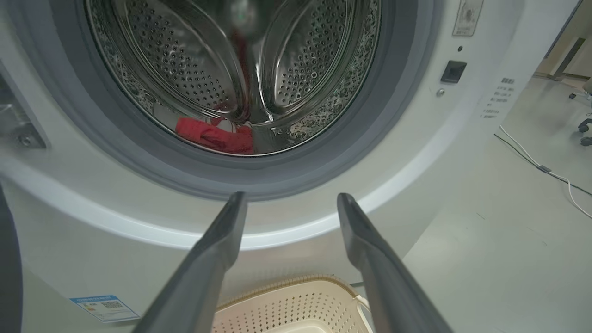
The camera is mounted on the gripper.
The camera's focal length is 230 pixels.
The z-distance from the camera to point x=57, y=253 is 9.3 in.
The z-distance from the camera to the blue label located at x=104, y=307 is 12.8 in.
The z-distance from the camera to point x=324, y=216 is 12.4 in.
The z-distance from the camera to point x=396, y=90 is 8.5 in.
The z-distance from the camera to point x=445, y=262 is 22.1 in.
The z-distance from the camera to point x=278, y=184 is 10.4 in.
